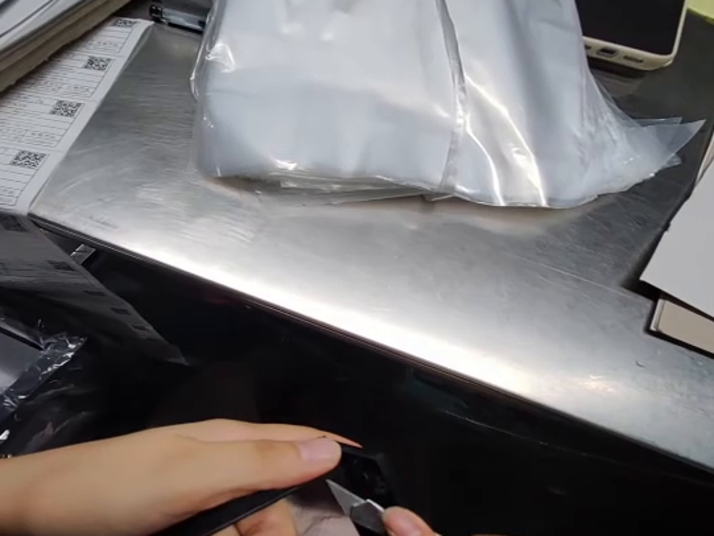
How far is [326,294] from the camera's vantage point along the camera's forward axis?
19.4 cm

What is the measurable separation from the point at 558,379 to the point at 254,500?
0.14 meters

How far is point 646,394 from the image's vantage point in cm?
20.8

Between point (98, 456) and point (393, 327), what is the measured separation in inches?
5.31

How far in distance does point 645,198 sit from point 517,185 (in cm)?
8.6

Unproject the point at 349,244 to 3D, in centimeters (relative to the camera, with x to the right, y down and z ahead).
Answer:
(-0.5, -1.5, 21.4)

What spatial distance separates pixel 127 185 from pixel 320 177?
0.321ft

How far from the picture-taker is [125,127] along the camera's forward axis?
8.83 inches

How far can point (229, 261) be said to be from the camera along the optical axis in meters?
0.19

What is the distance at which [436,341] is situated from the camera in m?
0.19

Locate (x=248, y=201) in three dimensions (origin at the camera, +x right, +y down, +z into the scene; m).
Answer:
(-0.055, -0.045, 0.216)

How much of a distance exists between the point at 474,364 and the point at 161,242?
0.16m

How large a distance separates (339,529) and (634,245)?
1.271 ft

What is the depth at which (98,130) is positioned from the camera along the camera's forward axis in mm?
218

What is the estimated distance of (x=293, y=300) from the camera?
0.19 meters

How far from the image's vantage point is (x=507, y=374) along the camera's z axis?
7.65 inches

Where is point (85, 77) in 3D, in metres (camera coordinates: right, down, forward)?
(-0.158, -0.149, 0.237)

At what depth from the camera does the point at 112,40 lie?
258 mm
